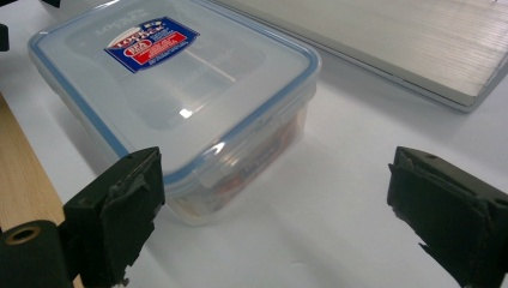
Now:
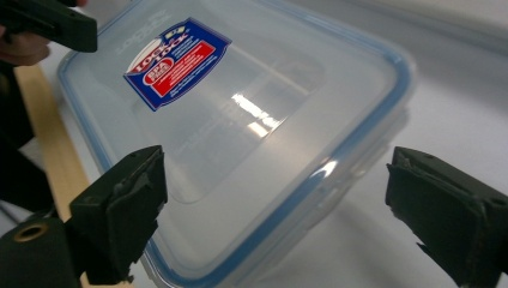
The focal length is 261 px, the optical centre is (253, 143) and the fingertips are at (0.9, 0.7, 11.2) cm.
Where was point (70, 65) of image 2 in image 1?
[41, 38]
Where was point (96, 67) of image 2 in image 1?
[74, 42]
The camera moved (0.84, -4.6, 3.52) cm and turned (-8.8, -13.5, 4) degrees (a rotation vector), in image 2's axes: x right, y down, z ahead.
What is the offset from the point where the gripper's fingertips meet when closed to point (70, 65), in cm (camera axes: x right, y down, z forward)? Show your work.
Same point in image 1: (41, 38)
Lens distortion: small
Without the rotation = (41, 38) rotated by (8.8, 13.5, -4) degrees = (111, 20)
Shift in y = 20 - 65 = -45 px
Pixels from centre = 20 - 143 = -123 px
Depth = (focal length * move down - pixels from centre * move ahead) / shift = (261 * (-4.6) - (-123) * 3.52) / (-45) = (-1200.6 - (-432.96)) / (-45) = -767.64 / (-45) = 17.1 cm
Right of the camera ≈ -12.2 cm
Down from the camera ≈ -5.1 cm
From the fingertips = (right, down, depth) - fingertips = (-12.2, -5.1, 17.1) - (0.9, 0.7, 11.2) = (-13.1, -5.8, 5.9) cm
Between the fingers? no
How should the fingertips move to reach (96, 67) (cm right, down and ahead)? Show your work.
Same point in image 1: (74, 42)
Lens distortion: small
Without the rotation = (74, 42) rotated by (8.8, 13.5, -4) degrees = (138, 19)
Shift in y = 19 - 67 = -48 px
Pixels from centre = 19 - 143 = -124 px
Depth = (focal length * move down - pixels from centre * move ahead) / shift = (261 * (-4.6) - (-124) * 3.52) / (-48) = (-1200.6 - (-436.48)) / (-48) = -764.12 / (-48) = 15.9 cm
Right of the camera ≈ -9.7 cm
Down from the camera ≈ -4.7 cm
From the fingertips = (right, down, depth) - fingertips = (-9.7, -4.7, 15.9) - (0.9, 0.7, 11.2) = (-10.6, -5.4, 4.7) cm
Between the fingers? no
